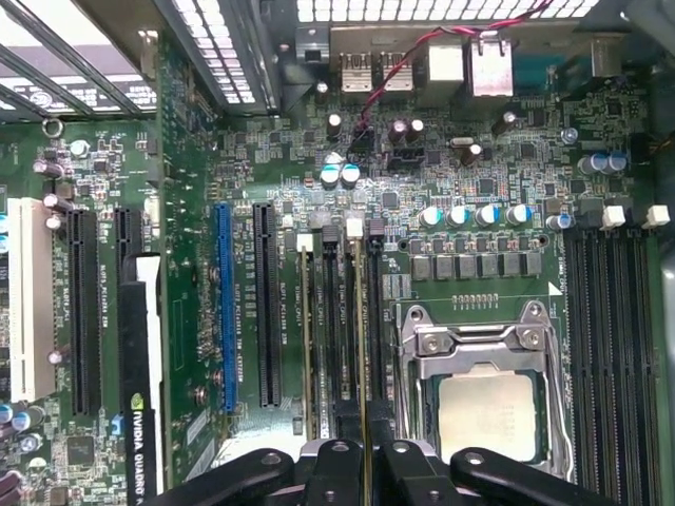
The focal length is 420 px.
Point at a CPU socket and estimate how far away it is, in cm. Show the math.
Pixel: (486, 406)
Edge pixels: (398, 395), (563, 389)
Apparent span = √((563 − 398)² + (395 − 389)²) = 165 px
Physical span ≈ 7.5 cm
Depth = focal length × physical span / apparent span = 420 × 7.5 / 165 = 19.1 cm
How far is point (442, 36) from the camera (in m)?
0.17
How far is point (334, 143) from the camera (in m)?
0.19
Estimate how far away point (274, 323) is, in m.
0.19
